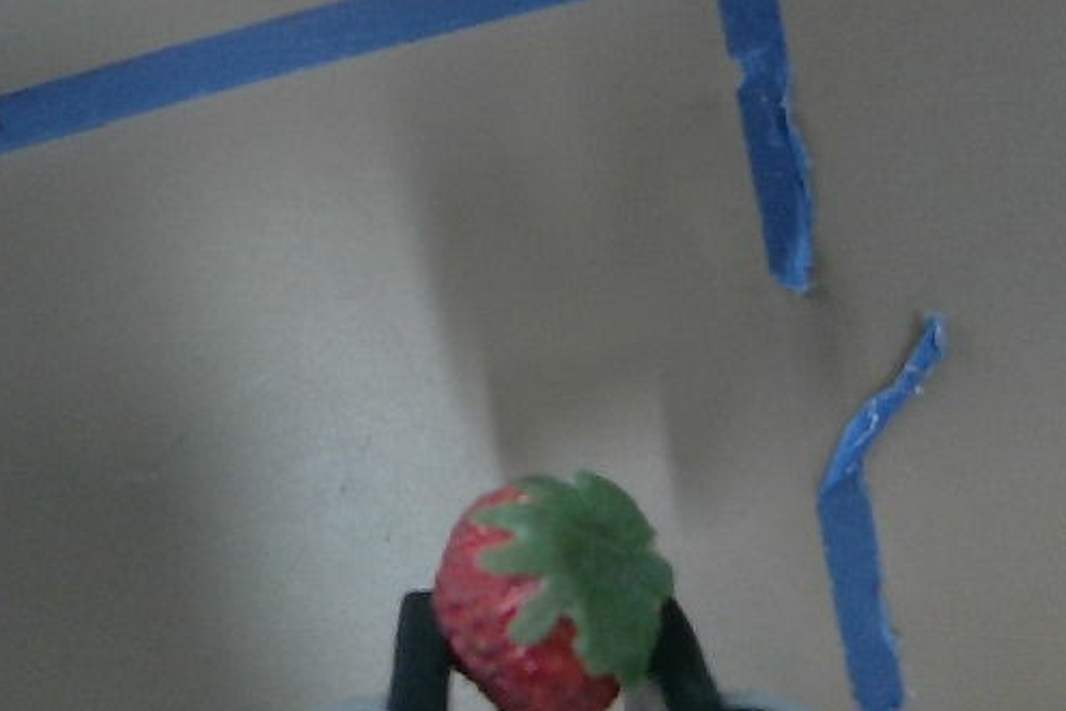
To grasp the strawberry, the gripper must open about 1.2 in.
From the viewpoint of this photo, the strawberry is 5.1 in away.
